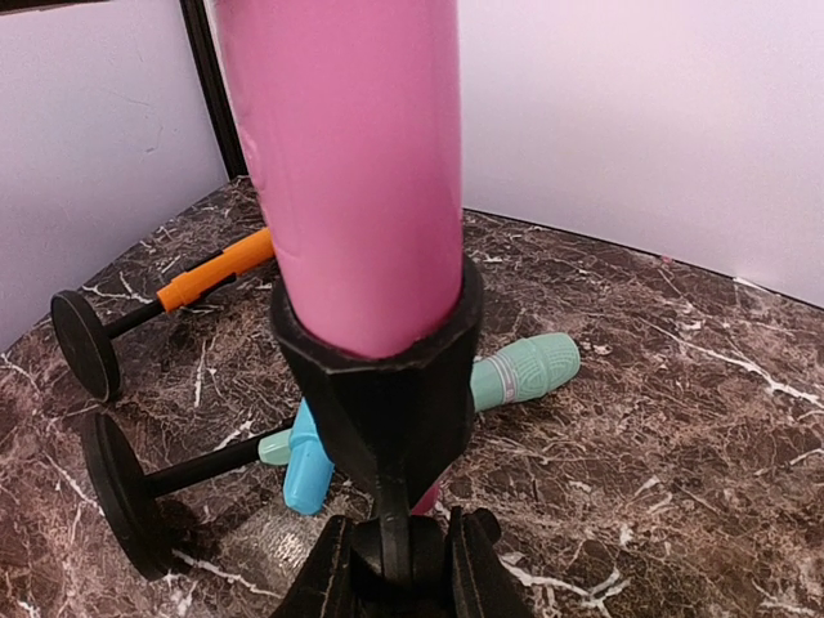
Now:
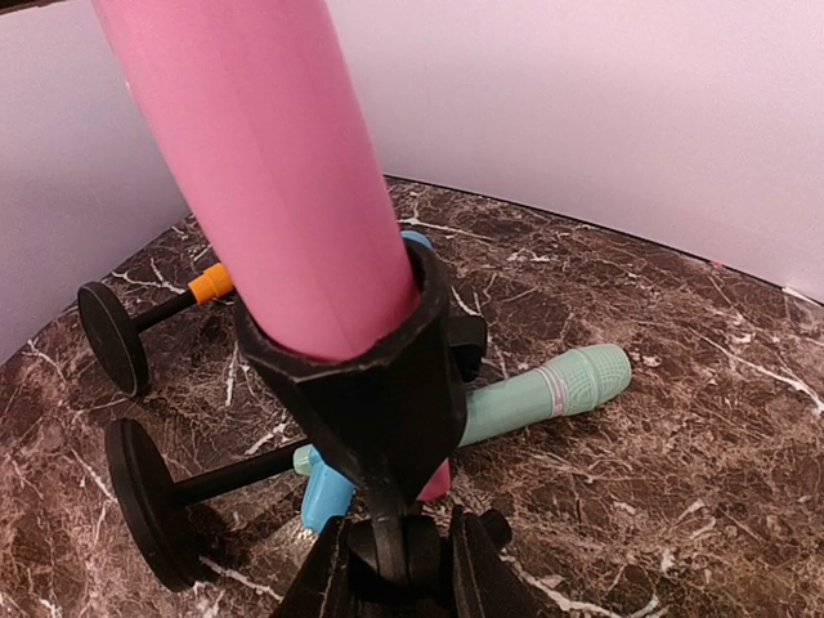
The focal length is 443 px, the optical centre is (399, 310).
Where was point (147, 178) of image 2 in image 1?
[115, 194]
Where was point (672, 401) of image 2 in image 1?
[623, 385]
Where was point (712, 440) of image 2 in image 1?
[665, 421]
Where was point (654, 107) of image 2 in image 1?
[599, 111]
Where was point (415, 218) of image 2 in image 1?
hidden
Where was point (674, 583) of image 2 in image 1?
[634, 556]
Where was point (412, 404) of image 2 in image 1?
on the gripper
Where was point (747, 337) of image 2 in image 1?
[697, 324]
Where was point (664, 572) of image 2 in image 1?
[624, 545]
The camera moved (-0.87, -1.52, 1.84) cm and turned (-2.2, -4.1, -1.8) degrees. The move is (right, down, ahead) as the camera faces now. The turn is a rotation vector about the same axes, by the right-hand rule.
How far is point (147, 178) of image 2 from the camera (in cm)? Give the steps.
In image 1: (115, 194)
Lens distortion: too large to triangulate
Depth ≈ 59.3 cm
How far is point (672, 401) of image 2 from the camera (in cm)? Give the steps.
In image 1: (623, 385)
Lens distortion: too large to triangulate
Depth ≈ 28.8 cm
